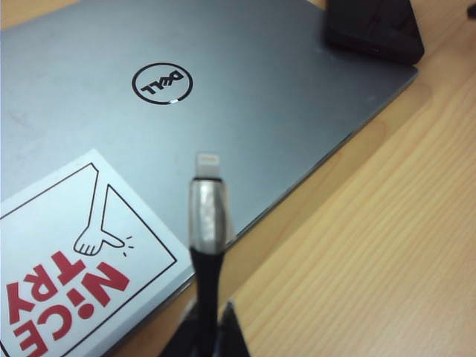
To reach the red-and-white sticker, which vertical direction in the picture must the round logo travel? down
In the robot's view, is the round logo wider than 9 centimetres? Answer yes or no. No
